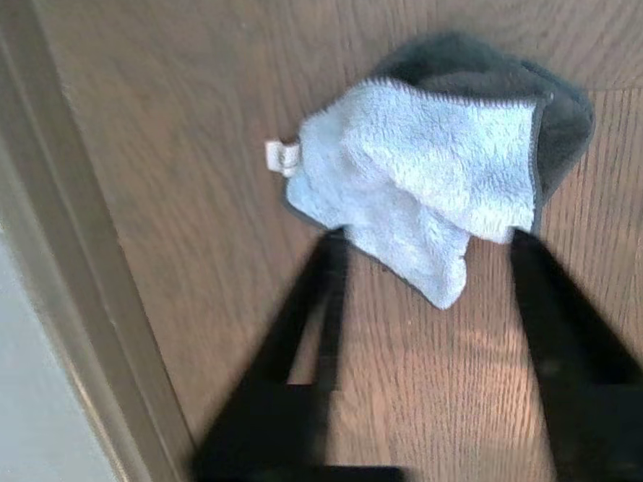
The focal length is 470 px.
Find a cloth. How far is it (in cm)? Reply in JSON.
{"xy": [444, 147], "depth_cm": 23.2}
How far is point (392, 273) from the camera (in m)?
0.34
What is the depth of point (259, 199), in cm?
32.0
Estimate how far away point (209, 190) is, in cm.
32.0
